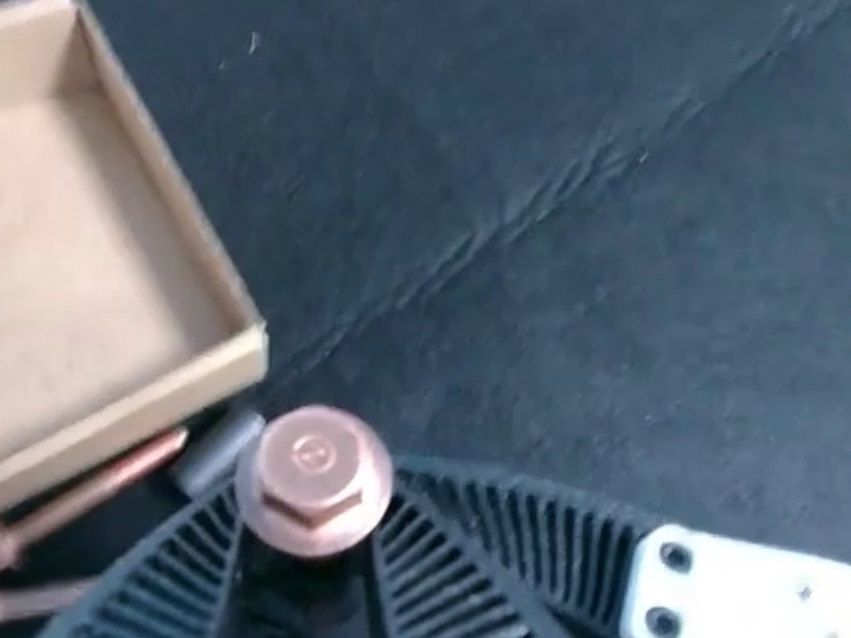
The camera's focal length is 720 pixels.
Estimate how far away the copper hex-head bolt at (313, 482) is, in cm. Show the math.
Physical span ≈ 2.1 cm
Edge pixels: (259, 436), (371, 531)
Span in pixels = √((371 − 259)² + (531 − 436)²) = 147 px
Distance = focal length × physical span / span in pixels = 720 × 2.1 / 147 = 10.3 cm
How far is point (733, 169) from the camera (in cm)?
32.9
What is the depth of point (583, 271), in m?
0.30
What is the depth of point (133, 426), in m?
0.23
